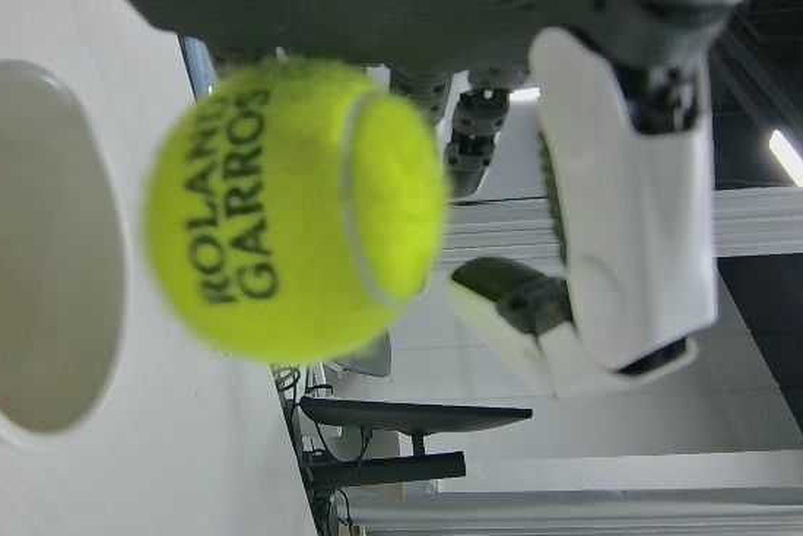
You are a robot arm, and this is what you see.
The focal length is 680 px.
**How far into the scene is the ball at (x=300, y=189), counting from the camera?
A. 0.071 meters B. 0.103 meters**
B

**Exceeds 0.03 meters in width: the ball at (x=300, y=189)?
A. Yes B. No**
A

